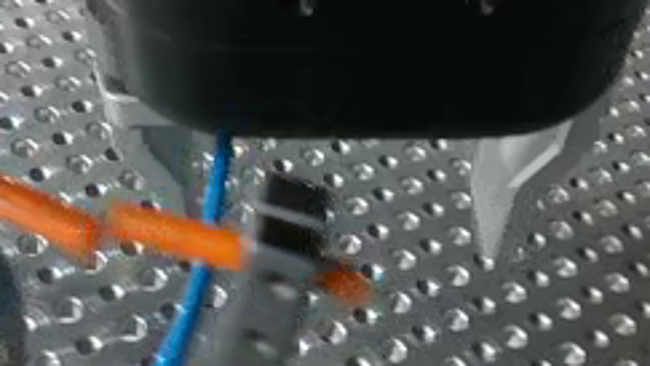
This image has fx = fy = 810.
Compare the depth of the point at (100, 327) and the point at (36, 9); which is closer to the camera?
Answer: point at (100, 327)
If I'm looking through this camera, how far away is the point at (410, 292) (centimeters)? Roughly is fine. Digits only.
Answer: 28
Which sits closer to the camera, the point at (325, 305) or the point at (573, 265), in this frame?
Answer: point at (325, 305)
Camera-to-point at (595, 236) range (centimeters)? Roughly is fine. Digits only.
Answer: 33
